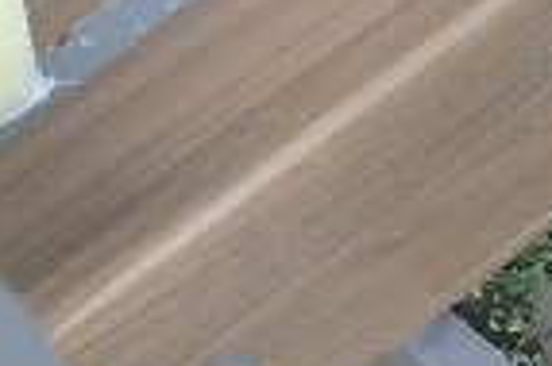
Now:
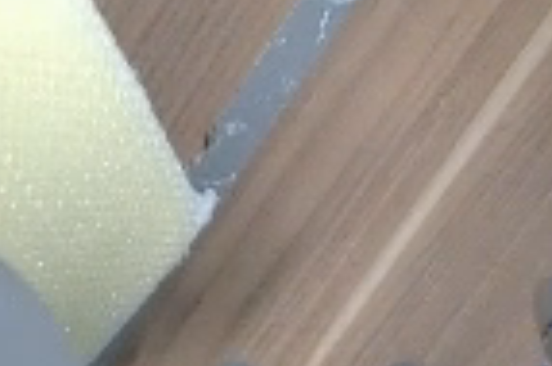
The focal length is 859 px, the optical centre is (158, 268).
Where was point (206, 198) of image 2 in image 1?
[47, 82]
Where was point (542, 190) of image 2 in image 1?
[337, 240]
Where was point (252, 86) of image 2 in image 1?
[109, 15]
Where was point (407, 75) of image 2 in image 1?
[238, 74]
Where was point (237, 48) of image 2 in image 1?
out of view
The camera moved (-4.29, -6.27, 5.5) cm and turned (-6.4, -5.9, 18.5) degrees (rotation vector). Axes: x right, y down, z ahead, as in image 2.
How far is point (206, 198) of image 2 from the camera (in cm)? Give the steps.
In image 1: (47, 82)
Lens distortion: small, but non-square pixels can throw off triangulation
Estimated depth ≈ 23.6 cm
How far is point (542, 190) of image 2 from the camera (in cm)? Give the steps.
In image 1: (337, 240)
Lens distortion: small, but non-square pixels can throw off triangulation
Estimated depth ≈ 34.9 cm
